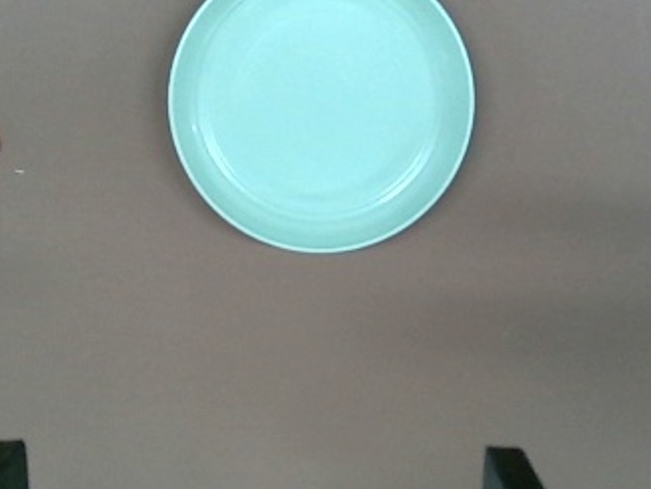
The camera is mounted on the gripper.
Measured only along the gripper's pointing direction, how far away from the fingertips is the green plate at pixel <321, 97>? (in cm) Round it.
roughly 37 centimeters
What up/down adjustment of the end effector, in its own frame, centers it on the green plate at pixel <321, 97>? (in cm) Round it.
7 centimeters up
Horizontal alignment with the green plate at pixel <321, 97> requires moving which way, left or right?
right
